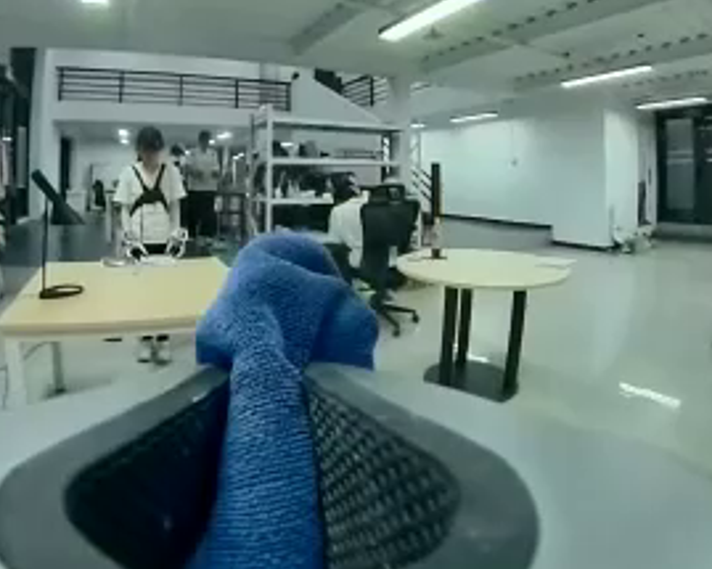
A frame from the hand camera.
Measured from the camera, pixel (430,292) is 4.29 metres away.
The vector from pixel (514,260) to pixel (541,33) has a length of 2.63 metres.
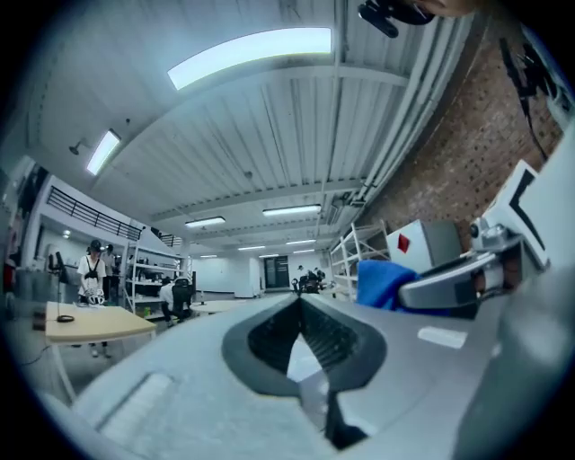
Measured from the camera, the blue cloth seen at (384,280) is 0.12 metres away.
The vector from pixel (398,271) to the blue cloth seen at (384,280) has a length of 0.02 metres.
